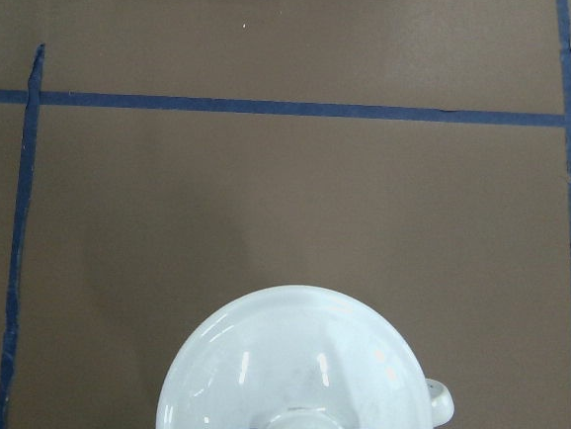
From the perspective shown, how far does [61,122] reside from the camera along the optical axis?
320mm

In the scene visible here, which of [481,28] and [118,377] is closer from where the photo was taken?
[118,377]

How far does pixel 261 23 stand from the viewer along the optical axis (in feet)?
1.105

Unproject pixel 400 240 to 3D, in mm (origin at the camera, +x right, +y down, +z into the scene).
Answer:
(83, 19, 332)

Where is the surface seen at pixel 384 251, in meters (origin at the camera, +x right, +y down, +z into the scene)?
(0.071, 0.027, 0.331)

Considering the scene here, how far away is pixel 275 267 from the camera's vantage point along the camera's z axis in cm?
32.4

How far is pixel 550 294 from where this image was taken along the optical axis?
338 mm

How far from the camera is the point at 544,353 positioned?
334 millimetres

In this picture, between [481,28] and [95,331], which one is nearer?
[95,331]

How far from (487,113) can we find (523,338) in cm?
16.6

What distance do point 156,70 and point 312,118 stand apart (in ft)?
0.387

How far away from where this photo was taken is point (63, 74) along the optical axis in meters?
0.323

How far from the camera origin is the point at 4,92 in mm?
318

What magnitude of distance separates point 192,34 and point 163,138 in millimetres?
81

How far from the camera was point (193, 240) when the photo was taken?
12.63 inches

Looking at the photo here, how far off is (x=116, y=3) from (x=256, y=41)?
0.348 feet

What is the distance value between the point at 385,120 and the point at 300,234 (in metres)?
0.105

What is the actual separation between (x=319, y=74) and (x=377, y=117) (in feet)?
0.174

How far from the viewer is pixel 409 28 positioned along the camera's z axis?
13.59 inches

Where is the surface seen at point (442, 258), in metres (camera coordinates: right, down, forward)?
(0.113, 0.032, 0.334)
